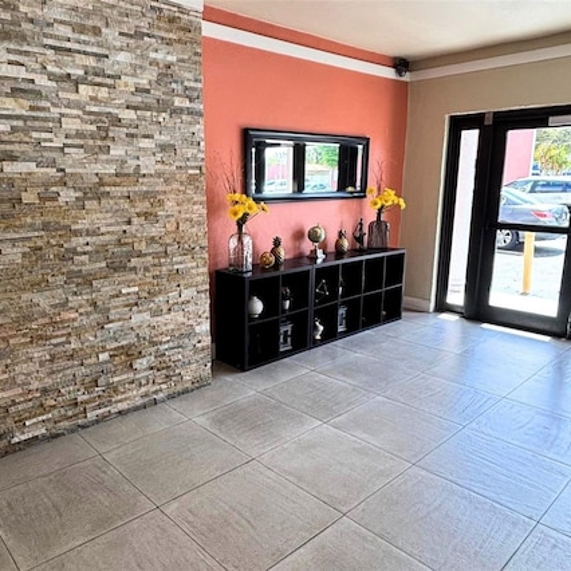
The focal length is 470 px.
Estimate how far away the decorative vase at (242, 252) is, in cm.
364.6
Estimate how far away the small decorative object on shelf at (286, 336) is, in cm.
395.3
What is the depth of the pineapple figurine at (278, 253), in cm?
388.2
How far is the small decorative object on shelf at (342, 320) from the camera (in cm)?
443.4
